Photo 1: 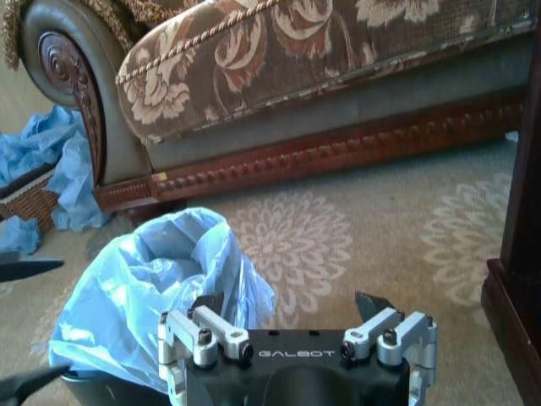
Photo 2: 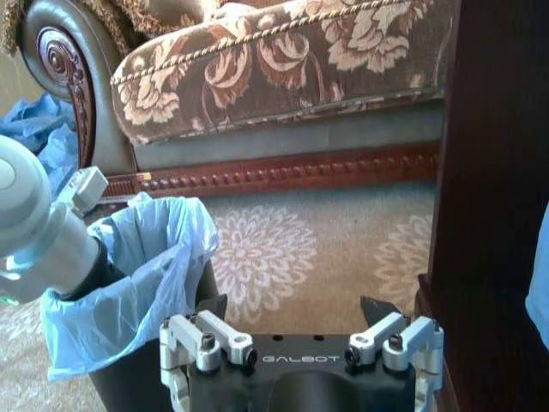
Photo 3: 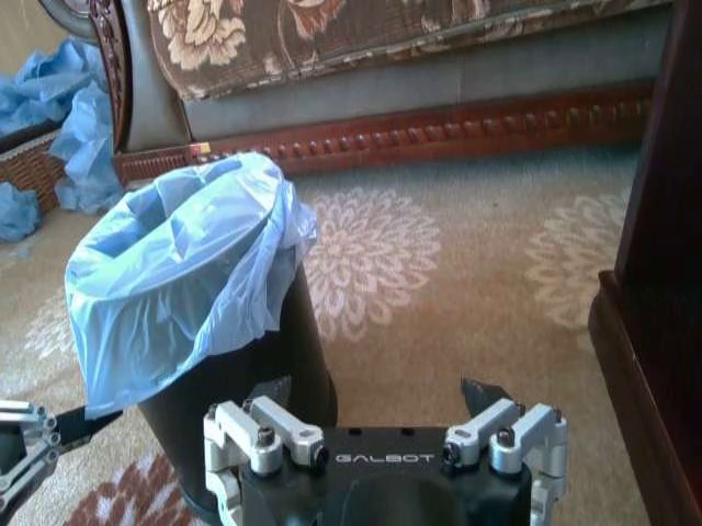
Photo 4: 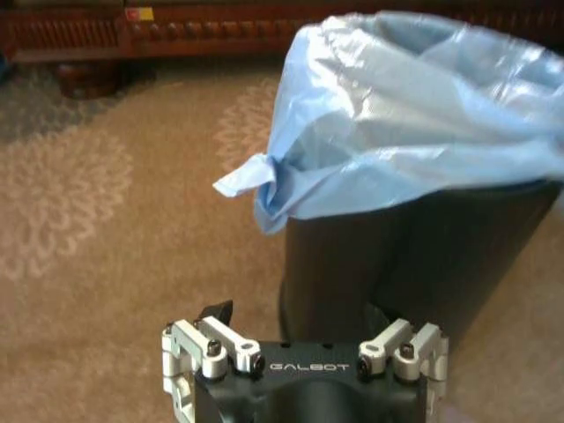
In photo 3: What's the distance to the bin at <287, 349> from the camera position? About 38.2 centimeters from the camera.
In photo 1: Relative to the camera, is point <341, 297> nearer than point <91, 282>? No
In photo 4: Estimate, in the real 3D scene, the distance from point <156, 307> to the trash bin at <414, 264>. My estimate is 34.9 centimeters.
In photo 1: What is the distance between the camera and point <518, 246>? Looks like 40.3 centimeters.
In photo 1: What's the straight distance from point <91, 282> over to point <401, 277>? Roughly 55.4 centimeters.
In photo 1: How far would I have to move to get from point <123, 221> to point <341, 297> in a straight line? Best guess: 96.1 centimeters.
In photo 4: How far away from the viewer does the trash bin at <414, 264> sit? 20.8 centimeters, roughly.
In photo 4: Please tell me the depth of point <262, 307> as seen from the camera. Approximately 41.5 centimeters.
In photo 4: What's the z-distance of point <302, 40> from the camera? It's about 23.5 centimeters away.
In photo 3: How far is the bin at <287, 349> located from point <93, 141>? ~109.9 centimeters
